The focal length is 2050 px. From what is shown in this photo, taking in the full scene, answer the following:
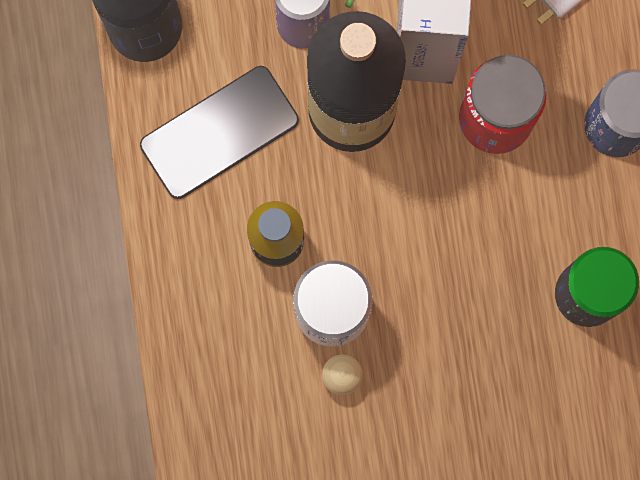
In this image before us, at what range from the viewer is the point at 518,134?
6.374ft

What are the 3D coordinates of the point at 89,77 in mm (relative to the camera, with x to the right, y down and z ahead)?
(-305, -215, 2711)

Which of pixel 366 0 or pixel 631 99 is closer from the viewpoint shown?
pixel 631 99

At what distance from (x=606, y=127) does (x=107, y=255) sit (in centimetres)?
93.0

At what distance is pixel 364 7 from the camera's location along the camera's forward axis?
6.777ft

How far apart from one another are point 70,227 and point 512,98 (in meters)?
0.933

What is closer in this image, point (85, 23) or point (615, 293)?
point (615, 293)

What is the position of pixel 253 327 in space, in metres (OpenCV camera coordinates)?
(-0.066, 0.086, 2.025)

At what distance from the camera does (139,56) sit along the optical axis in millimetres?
2033

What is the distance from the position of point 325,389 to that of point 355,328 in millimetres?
123

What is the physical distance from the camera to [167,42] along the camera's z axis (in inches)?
79.41

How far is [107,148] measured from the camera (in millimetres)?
2699

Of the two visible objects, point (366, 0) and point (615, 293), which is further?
point (366, 0)

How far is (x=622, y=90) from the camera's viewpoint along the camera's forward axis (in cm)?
193.1

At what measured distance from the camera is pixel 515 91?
6.276 ft

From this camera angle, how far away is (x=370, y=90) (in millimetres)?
1799

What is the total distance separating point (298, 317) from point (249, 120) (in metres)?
0.233
